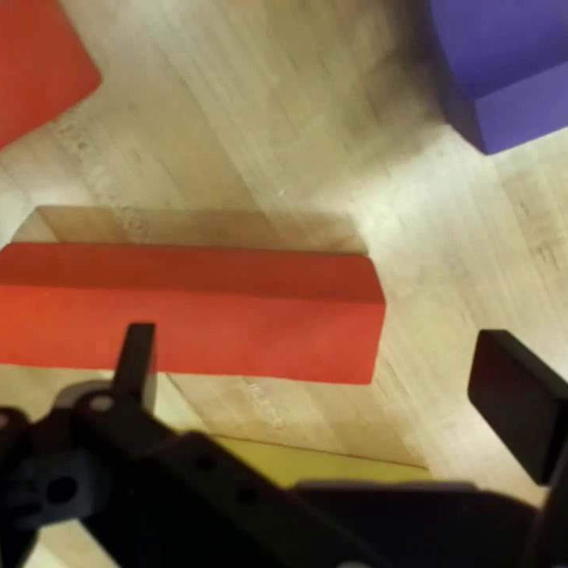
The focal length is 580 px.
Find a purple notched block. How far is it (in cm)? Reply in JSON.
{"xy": [527, 72], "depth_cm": 16.2}
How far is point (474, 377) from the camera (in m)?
0.160
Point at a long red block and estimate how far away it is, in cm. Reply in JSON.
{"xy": [260, 312], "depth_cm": 20.2}
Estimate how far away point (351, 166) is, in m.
0.215
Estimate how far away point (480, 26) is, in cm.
17.1
